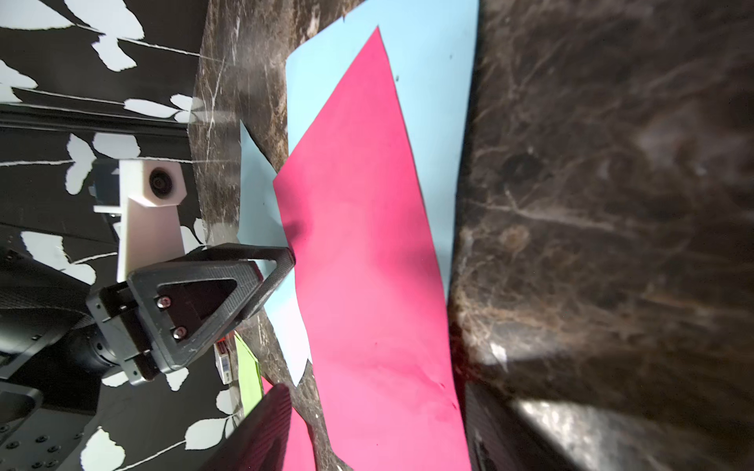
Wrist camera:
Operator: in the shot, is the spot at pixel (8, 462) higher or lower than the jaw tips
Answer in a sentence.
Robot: In the shot, the spot at pixel (8, 462) appears lower than the jaw tips.
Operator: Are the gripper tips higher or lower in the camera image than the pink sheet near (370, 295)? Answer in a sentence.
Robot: In the camera image, the gripper tips appear lower than the pink sheet near (370, 295).
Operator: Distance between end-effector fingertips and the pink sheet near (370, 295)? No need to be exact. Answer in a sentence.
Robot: The distance separating the pink sheet near (370, 295) from the fingertips is 5 centimetres.
